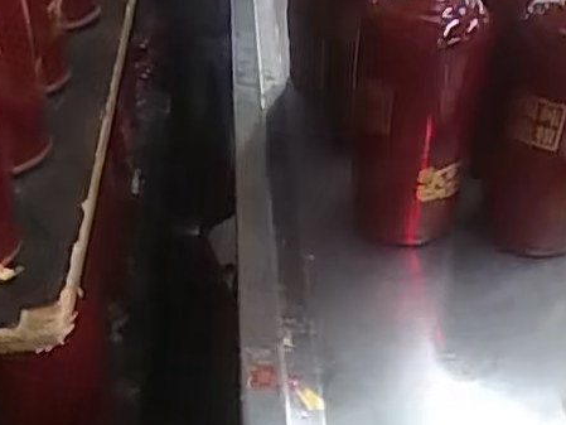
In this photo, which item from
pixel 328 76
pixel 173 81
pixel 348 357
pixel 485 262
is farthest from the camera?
pixel 173 81

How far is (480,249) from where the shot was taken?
1.864ft

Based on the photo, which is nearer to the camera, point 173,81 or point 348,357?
point 348,357

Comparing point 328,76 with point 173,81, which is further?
point 173,81

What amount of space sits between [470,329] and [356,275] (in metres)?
0.084

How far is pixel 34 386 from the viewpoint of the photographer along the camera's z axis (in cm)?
58.2

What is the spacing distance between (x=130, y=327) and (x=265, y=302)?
25.0cm

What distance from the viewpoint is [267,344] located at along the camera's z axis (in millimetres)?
484

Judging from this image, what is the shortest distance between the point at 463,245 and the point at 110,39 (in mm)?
390

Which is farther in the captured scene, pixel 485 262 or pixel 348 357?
pixel 485 262

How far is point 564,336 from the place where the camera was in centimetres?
48.2

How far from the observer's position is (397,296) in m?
0.524

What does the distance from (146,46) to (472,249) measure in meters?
0.777

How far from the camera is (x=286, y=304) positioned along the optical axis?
51.3 cm

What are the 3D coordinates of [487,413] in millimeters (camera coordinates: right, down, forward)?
(115, 114, 454)

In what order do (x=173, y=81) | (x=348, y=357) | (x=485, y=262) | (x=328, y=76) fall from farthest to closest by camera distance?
(x=173, y=81), (x=328, y=76), (x=485, y=262), (x=348, y=357)

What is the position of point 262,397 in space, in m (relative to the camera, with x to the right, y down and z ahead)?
(-0.010, 0.102, 0.457)

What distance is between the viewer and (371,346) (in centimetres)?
49.2

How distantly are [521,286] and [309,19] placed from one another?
0.279m

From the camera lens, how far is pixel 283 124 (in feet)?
2.290

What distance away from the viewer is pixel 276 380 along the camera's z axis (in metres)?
0.464

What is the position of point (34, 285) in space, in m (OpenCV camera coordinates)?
(-0.136, 0.041, 0.484)

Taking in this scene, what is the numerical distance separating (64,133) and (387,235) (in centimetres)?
24.2
